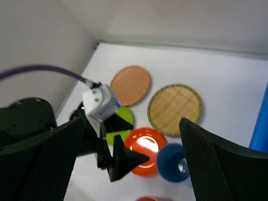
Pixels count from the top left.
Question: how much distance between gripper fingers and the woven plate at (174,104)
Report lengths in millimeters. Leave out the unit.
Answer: 417

